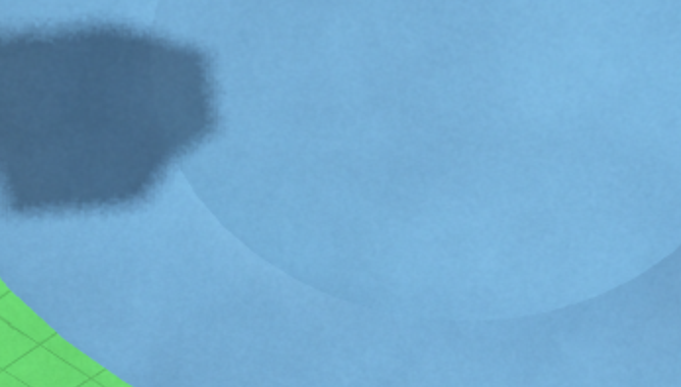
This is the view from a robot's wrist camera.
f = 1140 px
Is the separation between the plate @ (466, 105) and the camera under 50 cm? yes
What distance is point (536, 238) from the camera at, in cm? ~21.9 cm
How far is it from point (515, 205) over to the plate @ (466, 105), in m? ~0.025 m
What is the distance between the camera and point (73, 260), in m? ~0.226 m
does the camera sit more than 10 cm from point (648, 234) yes
